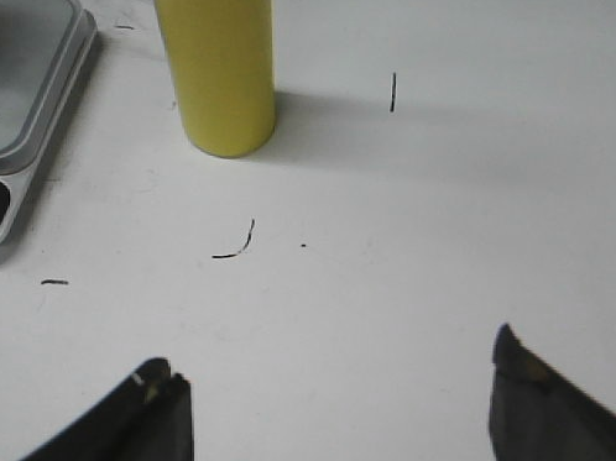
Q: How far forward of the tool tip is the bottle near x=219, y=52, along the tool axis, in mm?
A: 246 millimeters
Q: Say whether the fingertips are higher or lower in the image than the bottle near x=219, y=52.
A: Lower
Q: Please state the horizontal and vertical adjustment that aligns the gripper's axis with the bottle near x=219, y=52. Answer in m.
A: Left 0.062 meters; up 0.045 meters
